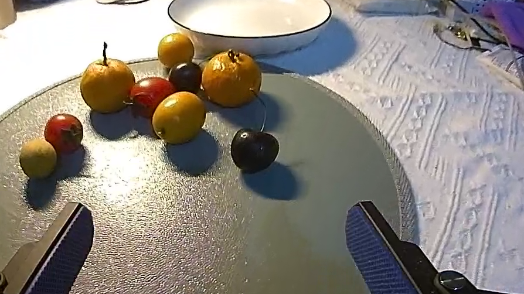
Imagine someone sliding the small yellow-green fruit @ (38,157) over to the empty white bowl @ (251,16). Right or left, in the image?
right

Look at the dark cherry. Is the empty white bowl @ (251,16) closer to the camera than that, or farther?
farther

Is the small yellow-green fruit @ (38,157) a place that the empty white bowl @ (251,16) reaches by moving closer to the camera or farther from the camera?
closer

